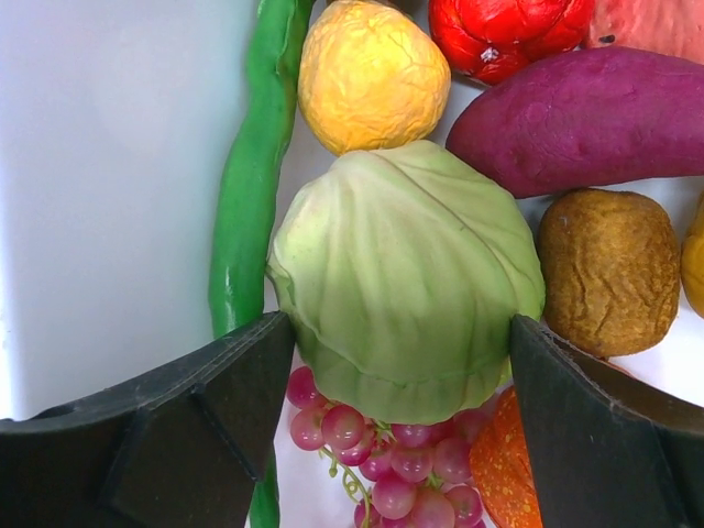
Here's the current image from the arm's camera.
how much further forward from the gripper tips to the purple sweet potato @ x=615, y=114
5.3 cm

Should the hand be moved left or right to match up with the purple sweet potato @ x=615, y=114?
right

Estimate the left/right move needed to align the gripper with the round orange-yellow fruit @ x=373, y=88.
left: 1.0 cm

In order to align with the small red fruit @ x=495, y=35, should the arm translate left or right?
right

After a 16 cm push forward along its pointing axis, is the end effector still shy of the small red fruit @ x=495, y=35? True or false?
false

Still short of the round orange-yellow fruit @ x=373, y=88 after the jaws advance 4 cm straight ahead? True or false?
true

